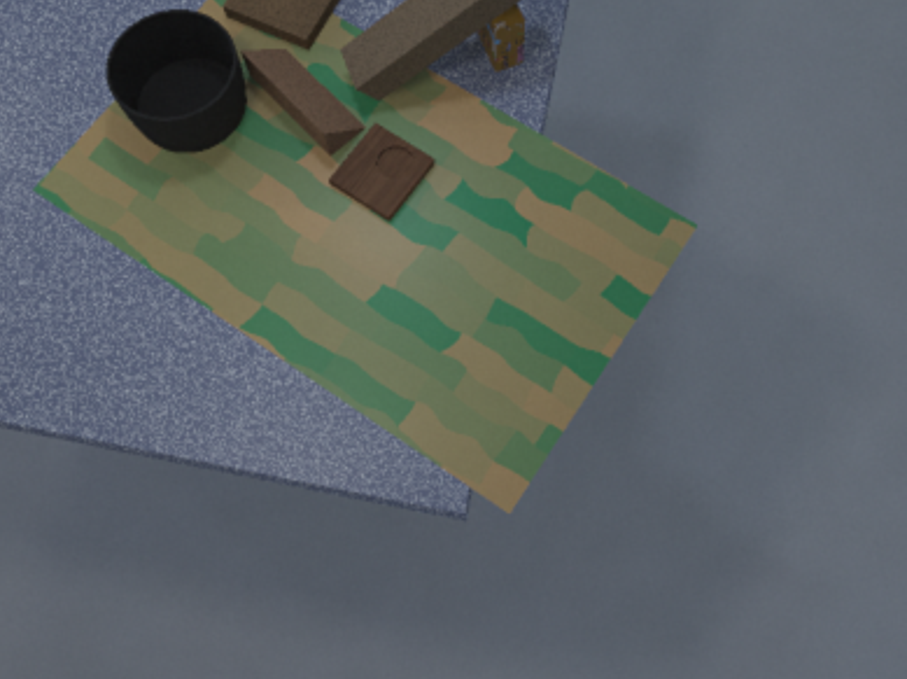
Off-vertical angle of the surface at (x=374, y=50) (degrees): 59 deg
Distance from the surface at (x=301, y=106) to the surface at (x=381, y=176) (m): 0.107 metres
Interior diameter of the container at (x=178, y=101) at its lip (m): 0.123 metres
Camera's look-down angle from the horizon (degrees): 72 deg
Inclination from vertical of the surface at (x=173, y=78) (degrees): 89 deg
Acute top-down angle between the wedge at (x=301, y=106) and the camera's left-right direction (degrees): 47 deg
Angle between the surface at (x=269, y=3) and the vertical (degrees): 90 deg
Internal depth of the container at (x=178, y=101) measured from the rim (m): 0.074 metres
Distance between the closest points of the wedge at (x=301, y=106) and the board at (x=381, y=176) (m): 0.008 metres
